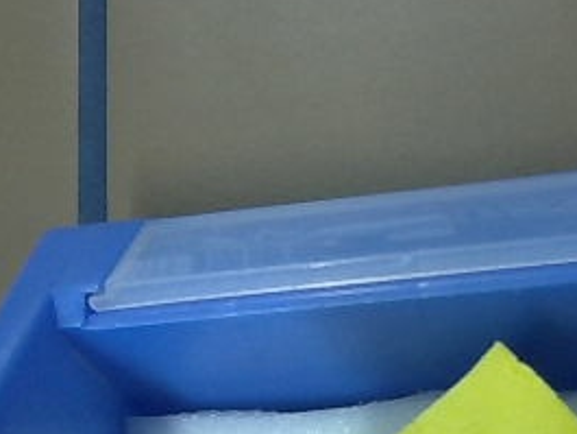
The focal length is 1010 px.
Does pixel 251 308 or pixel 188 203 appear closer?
pixel 251 308

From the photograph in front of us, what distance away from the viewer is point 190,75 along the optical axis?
326mm

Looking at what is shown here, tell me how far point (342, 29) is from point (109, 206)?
9.1cm

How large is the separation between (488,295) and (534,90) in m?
0.10

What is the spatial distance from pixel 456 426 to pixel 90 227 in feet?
0.40

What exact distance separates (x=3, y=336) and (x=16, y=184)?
0.347ft

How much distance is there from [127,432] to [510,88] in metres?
0.15

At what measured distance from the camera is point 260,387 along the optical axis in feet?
0.85

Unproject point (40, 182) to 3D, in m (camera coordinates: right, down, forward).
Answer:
(-0.078, -0.011, 0.330)

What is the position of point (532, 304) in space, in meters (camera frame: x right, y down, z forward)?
(0.055, 0.020, 0.224)

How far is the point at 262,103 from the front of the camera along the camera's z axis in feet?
1.04

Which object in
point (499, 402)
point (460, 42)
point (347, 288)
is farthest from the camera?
point (460, 42)

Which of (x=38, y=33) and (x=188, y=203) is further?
(x=38, y=33)

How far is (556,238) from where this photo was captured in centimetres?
22.2

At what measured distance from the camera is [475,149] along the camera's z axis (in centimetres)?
29.7

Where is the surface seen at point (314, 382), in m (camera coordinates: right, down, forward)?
(0.007, 0.042, 0.257)

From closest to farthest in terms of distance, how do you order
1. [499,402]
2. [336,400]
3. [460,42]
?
[499,402], [336,400], [460,42]

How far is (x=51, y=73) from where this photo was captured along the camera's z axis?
0.34 m

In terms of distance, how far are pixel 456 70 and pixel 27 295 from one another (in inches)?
5.56

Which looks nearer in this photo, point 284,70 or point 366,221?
point 366,221

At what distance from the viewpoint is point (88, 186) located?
32.5 cm

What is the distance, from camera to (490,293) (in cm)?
22.2

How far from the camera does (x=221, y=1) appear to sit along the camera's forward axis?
0.33 metres
